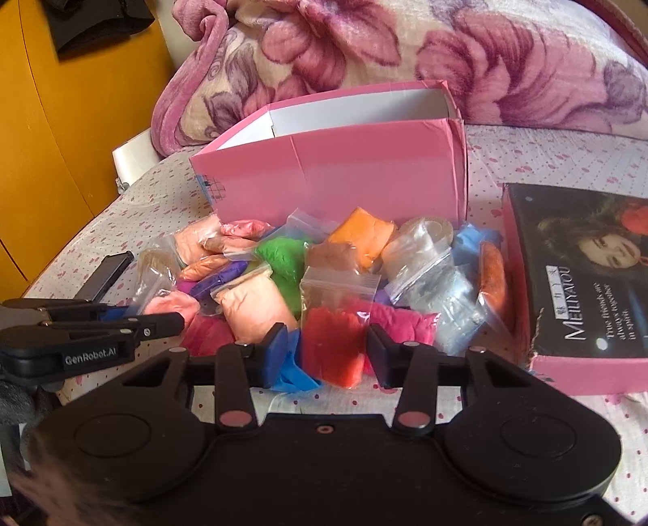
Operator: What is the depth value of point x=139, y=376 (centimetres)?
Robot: 6.9 centimetres
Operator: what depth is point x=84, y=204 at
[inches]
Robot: 35.3 inches
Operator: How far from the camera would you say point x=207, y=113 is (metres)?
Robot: 0.669 metres
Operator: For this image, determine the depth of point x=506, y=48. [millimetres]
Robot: 341 millimetres
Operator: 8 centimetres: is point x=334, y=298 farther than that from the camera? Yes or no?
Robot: Yes
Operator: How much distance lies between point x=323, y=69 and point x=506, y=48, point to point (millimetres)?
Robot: 353 millimetres
